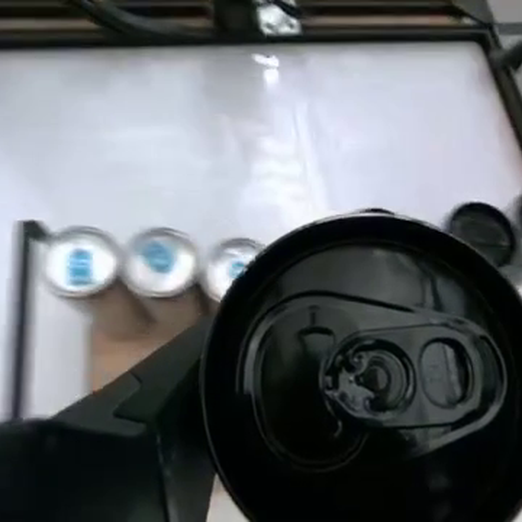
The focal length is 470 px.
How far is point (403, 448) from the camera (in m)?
0.074
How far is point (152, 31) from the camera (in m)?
0.607
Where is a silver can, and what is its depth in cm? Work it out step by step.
Pixel: (237, 251)
Endpoints: (204, 290), (245, 240)
Size in the image = √((245 − 204)² + (290 − 240)²) = 65 px
Real size ≈ 4.7 cm
Distance = focal length × real size ÷ size in the image = 470 × 4.7 ÷ 65 = 34.0 cm
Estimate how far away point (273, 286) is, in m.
0.083
